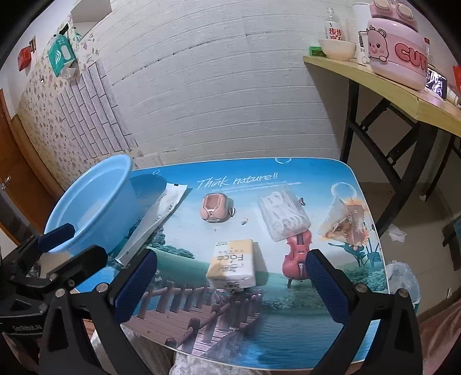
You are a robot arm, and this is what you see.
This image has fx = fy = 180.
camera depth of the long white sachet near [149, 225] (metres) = 0.27
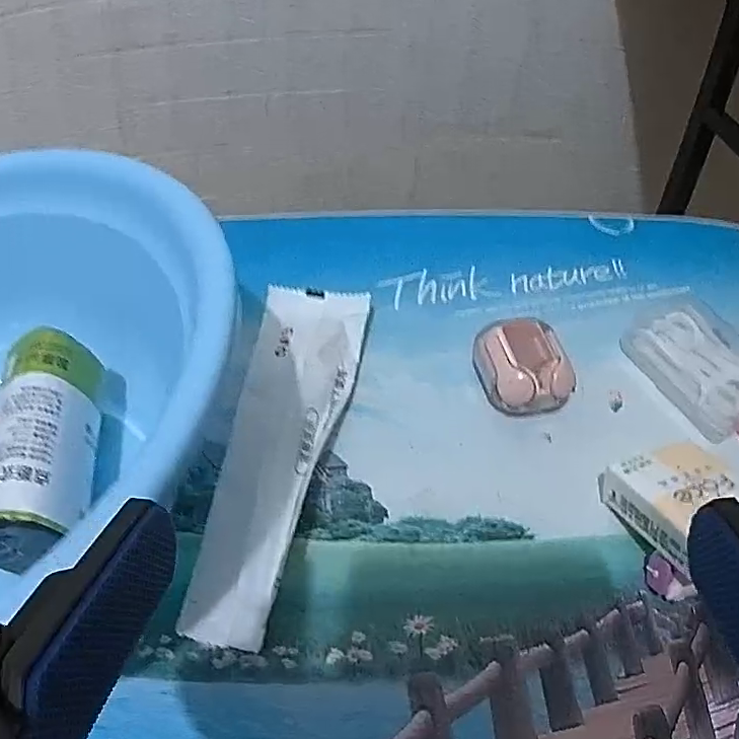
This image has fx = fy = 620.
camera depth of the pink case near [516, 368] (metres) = 0.27
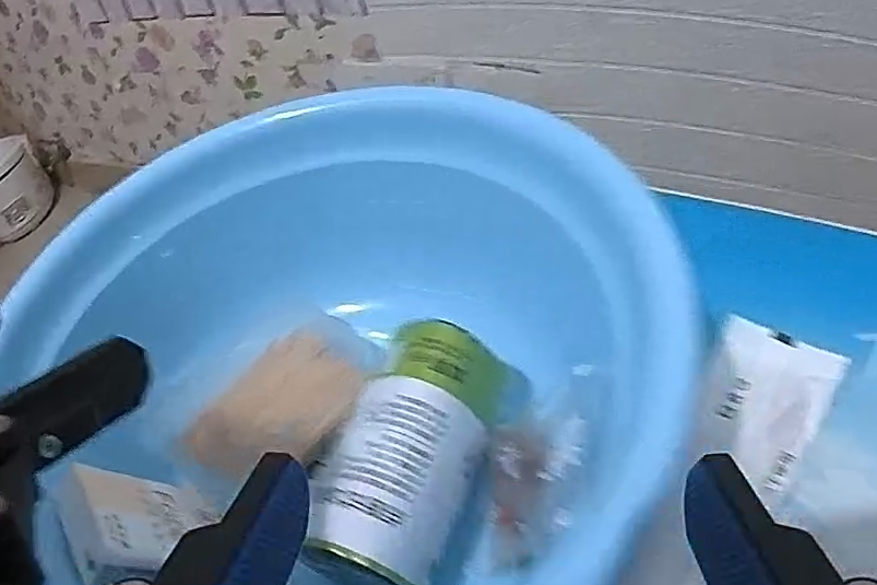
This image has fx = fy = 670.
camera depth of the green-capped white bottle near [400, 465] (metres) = 0.20
